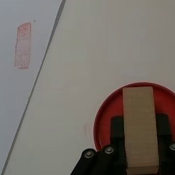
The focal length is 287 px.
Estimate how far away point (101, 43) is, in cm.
22.7
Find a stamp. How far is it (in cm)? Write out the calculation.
Location: (140, 129)
Edges: (137, 87), (143, 174)
Span in the image = √((143 - 137)² + (174 - 87)²) = 87 px
Physical span ≈ 4.7 cm
Distance from the camera = focal length × physical span / span in the image = 287 × 4.7 / 87 = 15.5 cm
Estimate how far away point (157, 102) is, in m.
0.193
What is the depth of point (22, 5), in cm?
25.3
